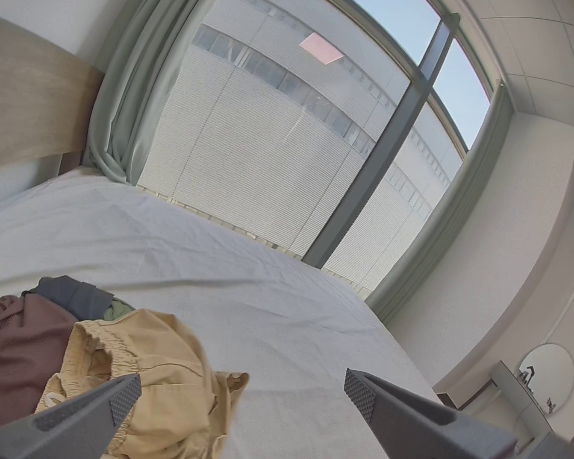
Let me know the depth of the spot at (154, 428). Give it in metres. Return JSON.
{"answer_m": 0.134}
How much distance lies between the spot at (225, 248) and the spot at (113, 247), point to point? Give it in metres. Return JSON.
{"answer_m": 0.512}
Are the camera and the spot at (397, 258) separated by more than 3 meters? Return JSON.
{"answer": false}
So how far away from us is the spot at (225, 248) in this picture? Give it in metres. Return JSON.
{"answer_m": 0.951}
